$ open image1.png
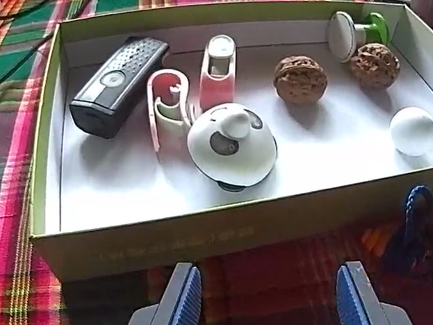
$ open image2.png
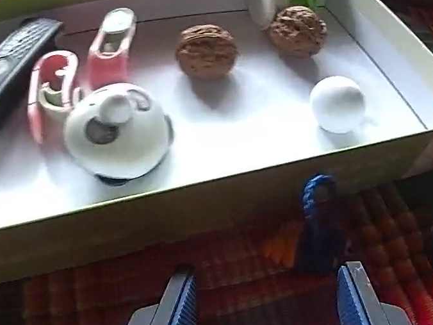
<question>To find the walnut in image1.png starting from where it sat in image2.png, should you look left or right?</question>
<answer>Right.</answer>
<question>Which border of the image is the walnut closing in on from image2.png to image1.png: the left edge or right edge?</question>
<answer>Right edge.</answer>
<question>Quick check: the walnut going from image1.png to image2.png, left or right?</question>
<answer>Left.</answer>
